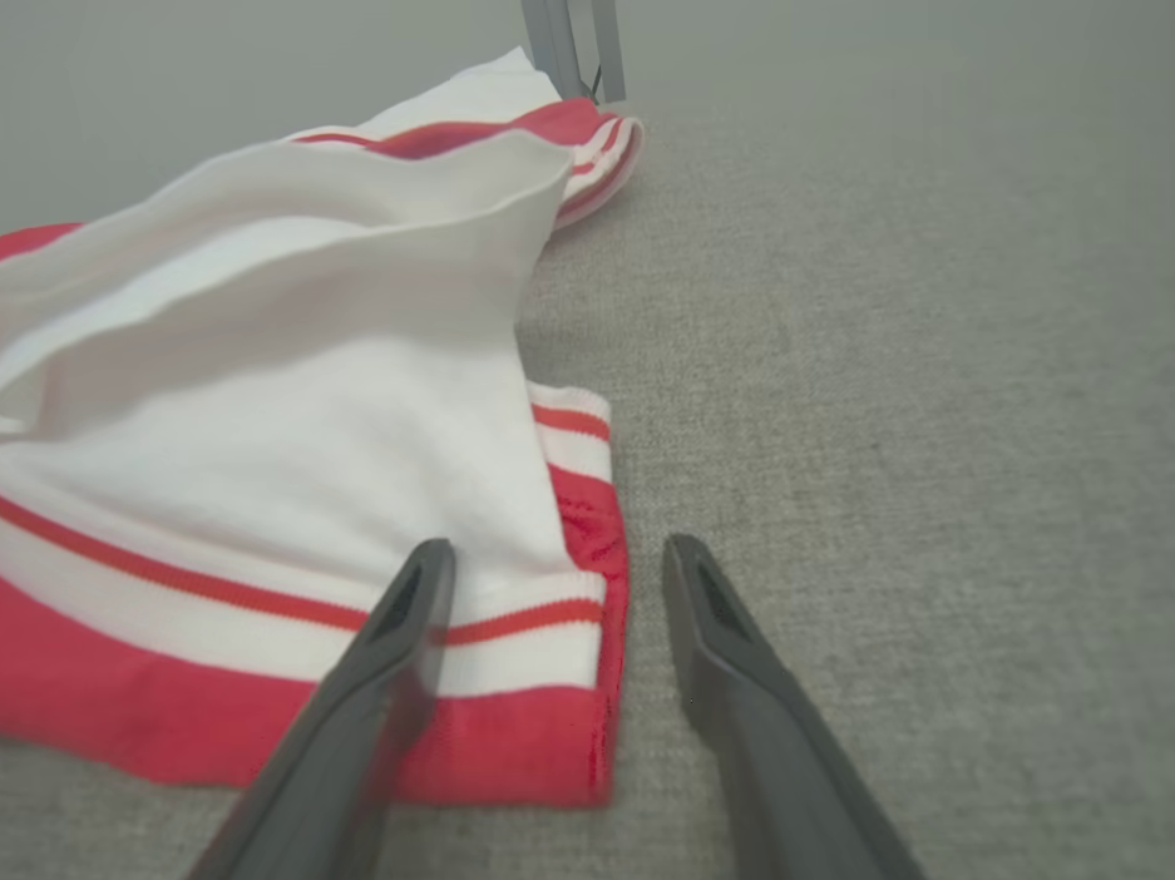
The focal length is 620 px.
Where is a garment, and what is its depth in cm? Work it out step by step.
Pixel: (90, 515)
Endpoints: (179, 781), (195, 170)
Span in pixels = √((195 − 179)² + (781 − 170)²) = 611 px
Real span ≈ 9.9 cm
Distance from the camera = focal length × real span / span in pixels = 620 × 9.9 / 611 = 10.0 cm
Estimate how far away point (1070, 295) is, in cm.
11.6
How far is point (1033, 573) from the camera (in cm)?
8.5
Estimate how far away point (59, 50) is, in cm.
51.1
